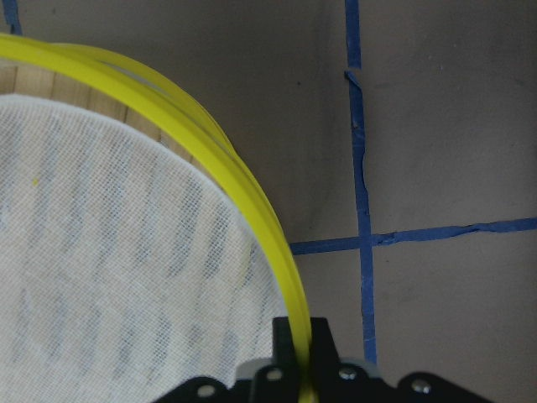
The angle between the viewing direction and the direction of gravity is 9°.
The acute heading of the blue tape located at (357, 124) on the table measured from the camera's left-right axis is 84°.
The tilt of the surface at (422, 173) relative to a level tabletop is 0°.
